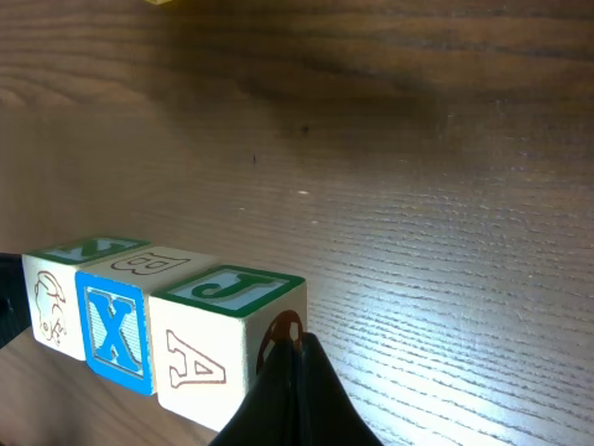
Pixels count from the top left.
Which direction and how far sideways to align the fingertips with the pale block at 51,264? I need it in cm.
6.9 cm left
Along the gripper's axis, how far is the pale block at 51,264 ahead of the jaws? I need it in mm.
approx. 29 mm
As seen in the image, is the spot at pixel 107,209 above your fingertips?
yes
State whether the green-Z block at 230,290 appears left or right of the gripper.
left
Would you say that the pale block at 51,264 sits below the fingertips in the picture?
no
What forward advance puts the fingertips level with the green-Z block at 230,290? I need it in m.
approx. 0.011 m
